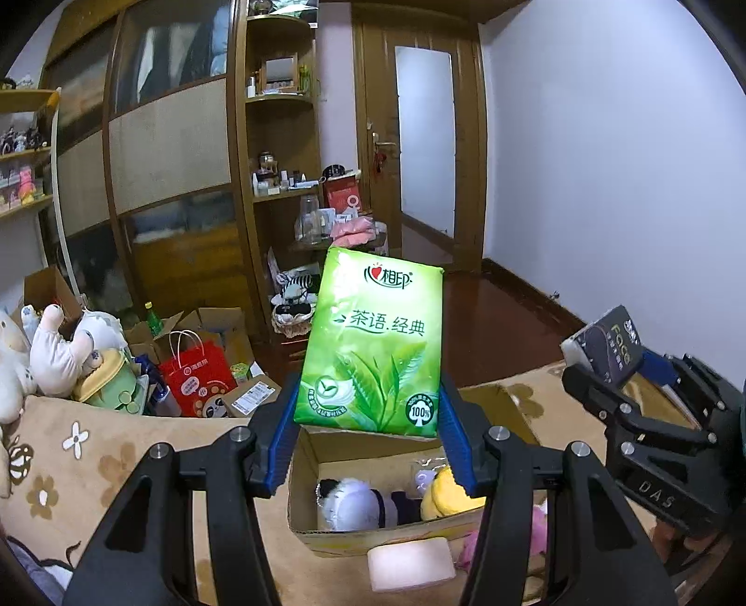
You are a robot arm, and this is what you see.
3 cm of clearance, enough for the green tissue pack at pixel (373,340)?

nope

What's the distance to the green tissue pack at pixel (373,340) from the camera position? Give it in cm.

10.2 cm

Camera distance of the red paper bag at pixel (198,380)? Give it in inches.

31.8 in

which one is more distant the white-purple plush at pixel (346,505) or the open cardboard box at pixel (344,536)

the white-purple plush

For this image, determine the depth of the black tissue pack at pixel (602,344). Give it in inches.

4.8 in

